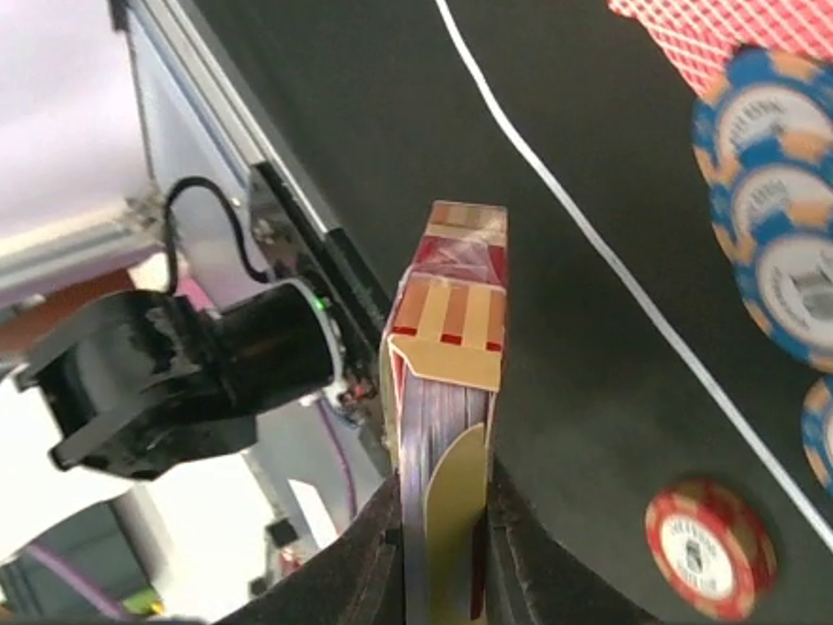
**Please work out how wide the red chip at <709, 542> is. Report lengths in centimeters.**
Best guess: 3.8 centimeters.

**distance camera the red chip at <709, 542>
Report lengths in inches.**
About 8.2 inches from the camera.

